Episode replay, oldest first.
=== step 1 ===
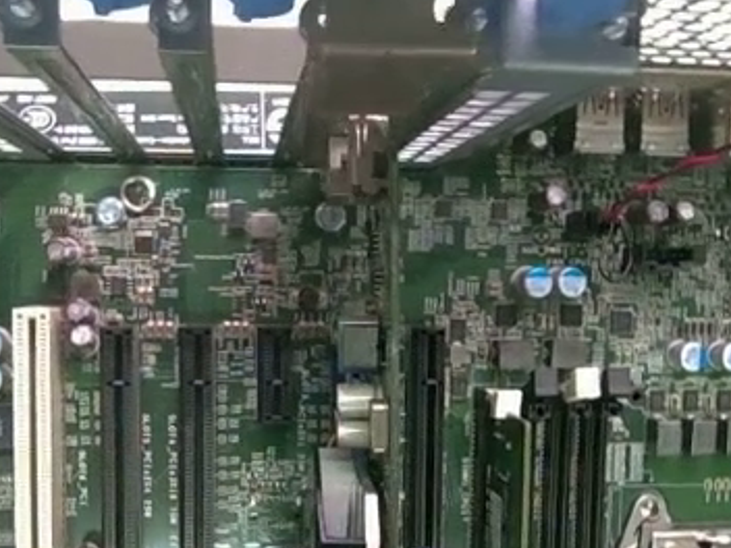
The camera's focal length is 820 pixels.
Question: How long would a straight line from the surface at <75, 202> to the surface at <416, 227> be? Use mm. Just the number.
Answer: 92

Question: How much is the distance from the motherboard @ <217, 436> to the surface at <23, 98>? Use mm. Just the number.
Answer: 106

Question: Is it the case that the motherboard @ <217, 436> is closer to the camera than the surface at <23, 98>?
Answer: no

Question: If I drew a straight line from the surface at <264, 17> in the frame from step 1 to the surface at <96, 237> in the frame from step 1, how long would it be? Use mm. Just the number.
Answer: 122

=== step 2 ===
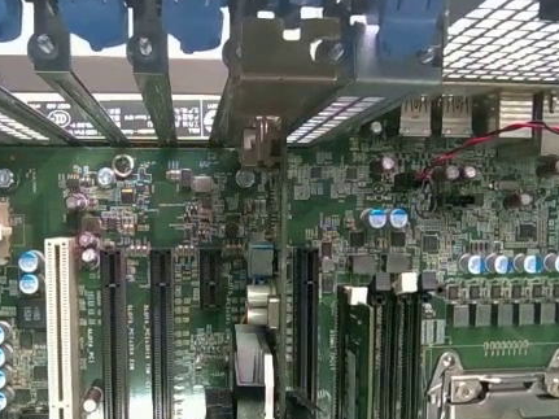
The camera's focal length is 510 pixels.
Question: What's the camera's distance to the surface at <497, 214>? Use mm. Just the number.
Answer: 241

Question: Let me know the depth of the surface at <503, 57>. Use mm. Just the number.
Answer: 171

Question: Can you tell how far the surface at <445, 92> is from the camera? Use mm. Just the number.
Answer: 211

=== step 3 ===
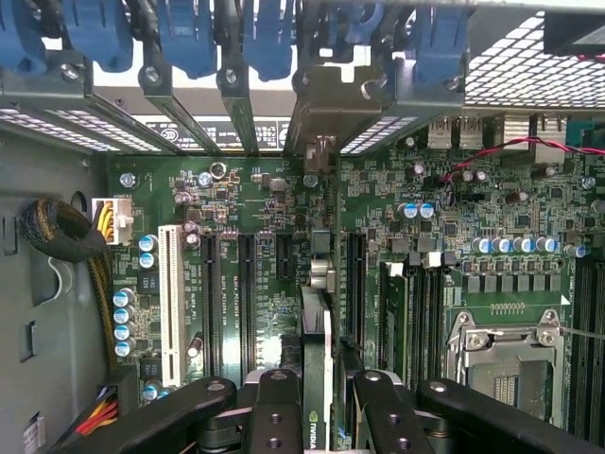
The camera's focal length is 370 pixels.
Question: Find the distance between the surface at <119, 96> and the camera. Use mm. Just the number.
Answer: 107

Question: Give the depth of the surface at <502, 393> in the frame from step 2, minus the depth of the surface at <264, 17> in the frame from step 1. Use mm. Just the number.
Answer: 127

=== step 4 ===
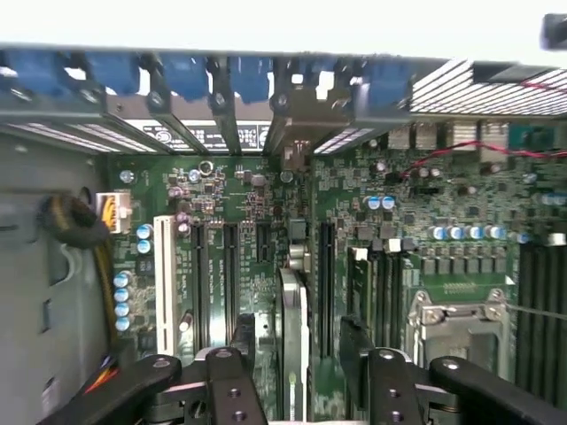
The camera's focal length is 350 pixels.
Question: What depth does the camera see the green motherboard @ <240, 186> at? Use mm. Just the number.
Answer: 225

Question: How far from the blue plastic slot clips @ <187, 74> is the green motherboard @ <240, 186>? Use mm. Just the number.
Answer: 127

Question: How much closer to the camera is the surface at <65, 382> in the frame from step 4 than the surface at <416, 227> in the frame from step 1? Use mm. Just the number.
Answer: 51

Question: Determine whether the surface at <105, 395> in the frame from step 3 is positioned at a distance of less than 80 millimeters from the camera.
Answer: no

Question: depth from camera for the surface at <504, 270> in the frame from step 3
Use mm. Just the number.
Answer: 224

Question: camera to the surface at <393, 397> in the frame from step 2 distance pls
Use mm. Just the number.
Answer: 229

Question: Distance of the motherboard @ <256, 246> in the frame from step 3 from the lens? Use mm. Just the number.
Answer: 211

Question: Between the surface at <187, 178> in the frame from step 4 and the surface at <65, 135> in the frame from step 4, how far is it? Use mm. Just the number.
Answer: 83

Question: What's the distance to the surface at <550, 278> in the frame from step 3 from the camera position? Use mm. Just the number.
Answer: 223

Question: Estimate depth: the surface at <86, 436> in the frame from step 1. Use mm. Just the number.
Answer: 213

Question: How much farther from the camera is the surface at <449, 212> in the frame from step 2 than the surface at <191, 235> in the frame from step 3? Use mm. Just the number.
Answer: 36

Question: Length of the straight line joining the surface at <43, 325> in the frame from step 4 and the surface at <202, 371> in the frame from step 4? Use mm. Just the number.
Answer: 111

